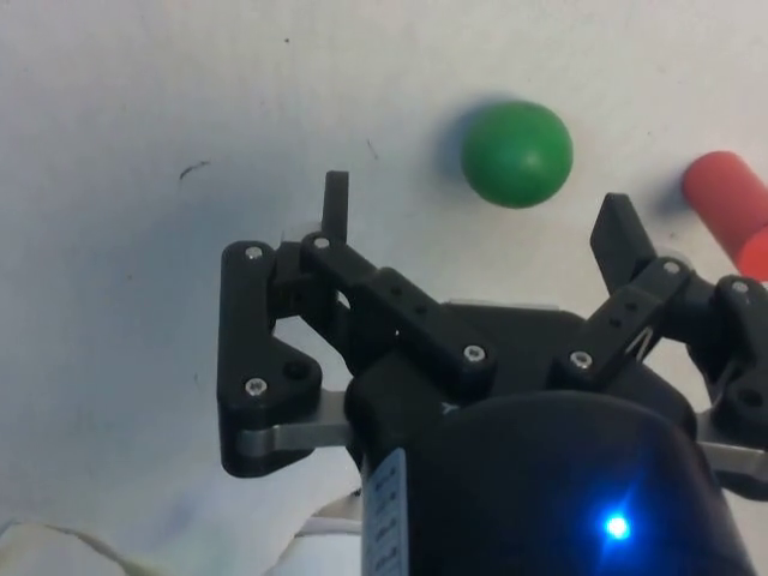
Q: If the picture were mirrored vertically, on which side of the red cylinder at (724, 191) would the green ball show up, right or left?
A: left
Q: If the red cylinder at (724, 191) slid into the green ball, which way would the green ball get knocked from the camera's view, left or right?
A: left
